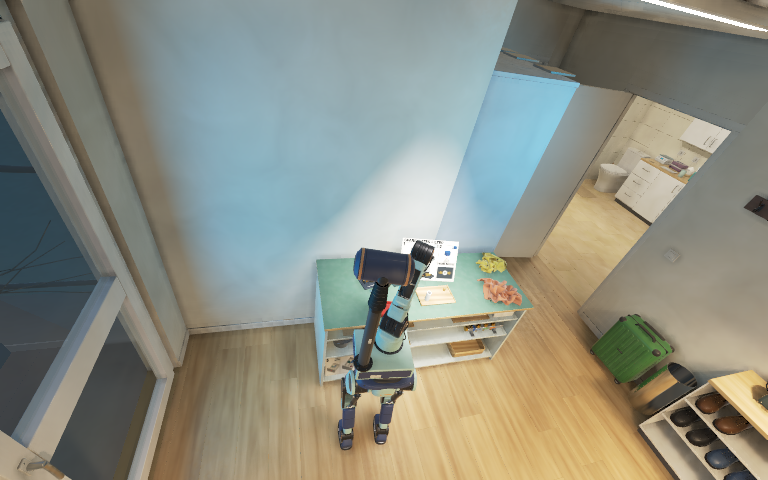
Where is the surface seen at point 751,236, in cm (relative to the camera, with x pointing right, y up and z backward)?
(245.3, 2.3, -213.6)

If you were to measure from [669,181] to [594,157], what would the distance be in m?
2.862

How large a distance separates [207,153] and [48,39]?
26.15 inches

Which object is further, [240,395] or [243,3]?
[240,395]

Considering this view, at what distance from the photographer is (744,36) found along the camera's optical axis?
7.036 ft

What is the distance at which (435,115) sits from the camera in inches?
72.42

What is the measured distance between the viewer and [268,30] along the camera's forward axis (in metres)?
1.402

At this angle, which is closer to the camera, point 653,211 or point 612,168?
point 653,211

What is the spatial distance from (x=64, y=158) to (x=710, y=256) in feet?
12.422

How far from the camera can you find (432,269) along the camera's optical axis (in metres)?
2.326

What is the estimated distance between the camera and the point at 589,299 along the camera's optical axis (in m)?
3.299

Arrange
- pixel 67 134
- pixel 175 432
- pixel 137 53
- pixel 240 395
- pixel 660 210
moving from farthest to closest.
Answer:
pixel 660 210
pixel 240 395
pixel 175 432
pixel 137 53
pixel 67 134

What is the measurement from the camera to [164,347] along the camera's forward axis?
2.143 meters

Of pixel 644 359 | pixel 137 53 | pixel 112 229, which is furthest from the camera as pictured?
pixel 644 359

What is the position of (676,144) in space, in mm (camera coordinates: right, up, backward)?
(4867, 1589, -5324)

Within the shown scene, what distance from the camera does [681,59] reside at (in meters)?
2.486

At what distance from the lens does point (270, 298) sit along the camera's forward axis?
2.484 metres

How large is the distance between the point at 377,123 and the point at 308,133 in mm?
384

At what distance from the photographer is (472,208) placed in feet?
7.898

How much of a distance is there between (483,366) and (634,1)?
255.1 centimetres

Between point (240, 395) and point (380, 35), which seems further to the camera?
point (240, 395)

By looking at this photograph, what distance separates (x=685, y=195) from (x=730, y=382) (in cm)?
133.7

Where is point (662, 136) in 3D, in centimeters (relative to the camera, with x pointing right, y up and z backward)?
(480.3, 178.5, -551.8)
